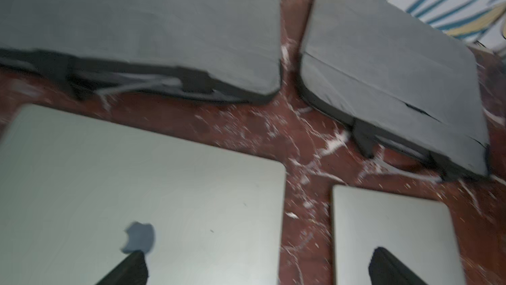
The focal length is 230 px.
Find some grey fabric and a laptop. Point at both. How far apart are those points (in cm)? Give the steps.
Grey fabric: pixel (379, 63), depth ~ 40.6 cm
Laptop: pixel (75, 177), depth ~ 23.5 cm
Difference in the image plane ~ 43.6 cm
Depth difference = 40.6 - 23.5 = 17.1 cm
Distance = sqrt(difference in the image plane**2 + depth difference**2) = sqrt(43.6**2 + 17.1**2) = 46.8 cm
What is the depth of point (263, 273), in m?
0.26
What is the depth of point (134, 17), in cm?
27.4
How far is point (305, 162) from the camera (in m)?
0.33
